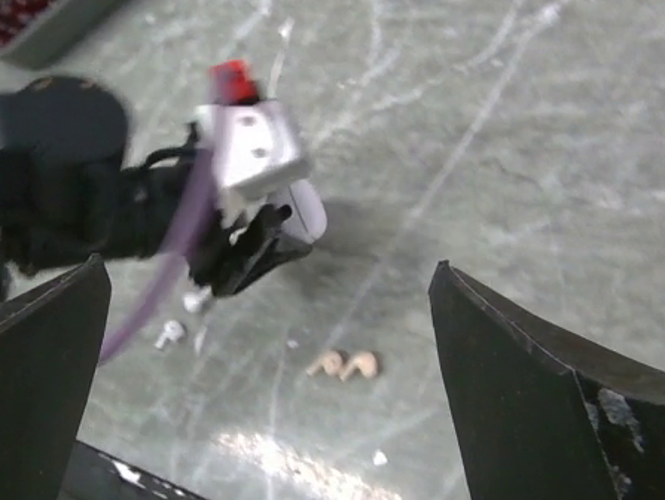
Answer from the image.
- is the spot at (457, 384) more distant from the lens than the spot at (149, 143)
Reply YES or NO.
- NO.
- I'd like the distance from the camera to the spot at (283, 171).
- 30.3 cm.
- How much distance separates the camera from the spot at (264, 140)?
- 29.6 cm.
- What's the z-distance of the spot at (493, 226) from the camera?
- 44.1 cm.
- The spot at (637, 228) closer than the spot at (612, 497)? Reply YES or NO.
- NO.
